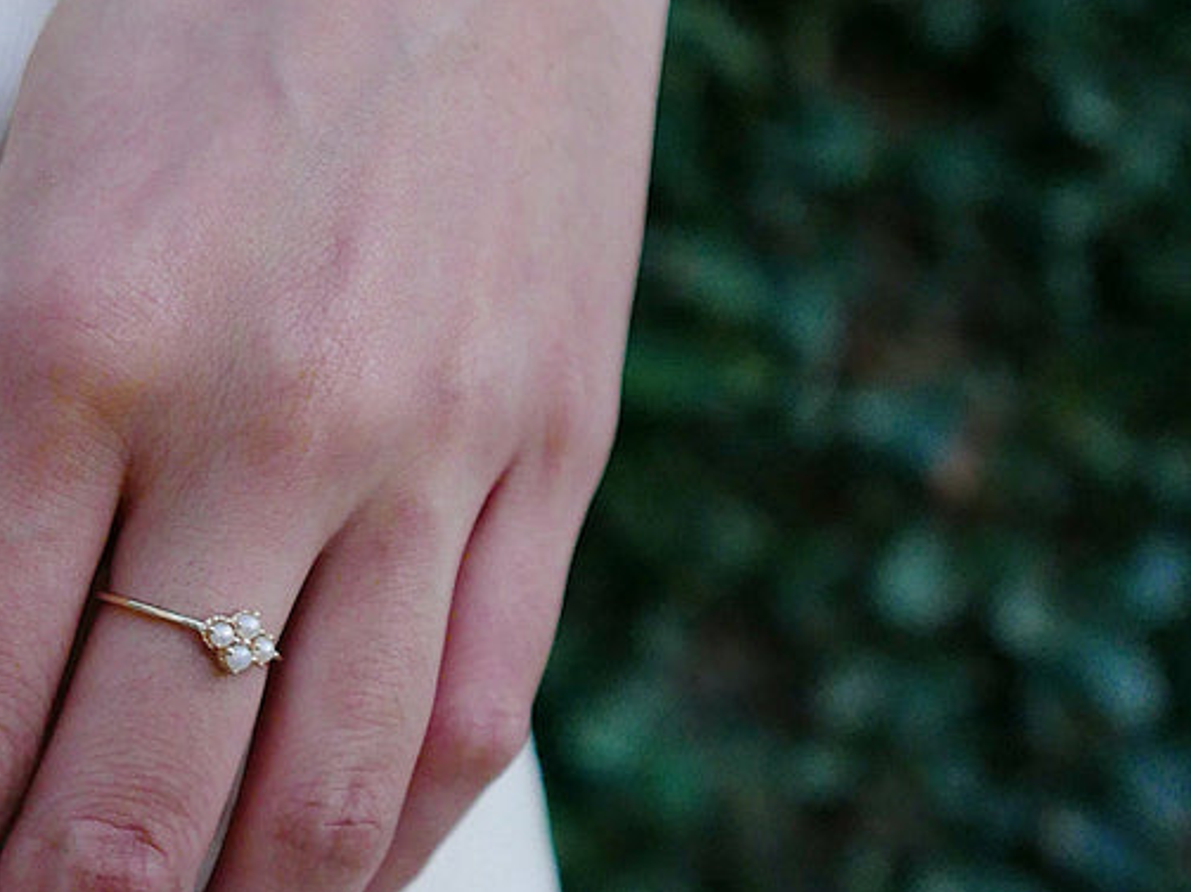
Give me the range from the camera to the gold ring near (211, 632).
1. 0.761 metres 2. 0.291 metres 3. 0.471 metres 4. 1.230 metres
2

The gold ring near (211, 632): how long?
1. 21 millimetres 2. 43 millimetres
1

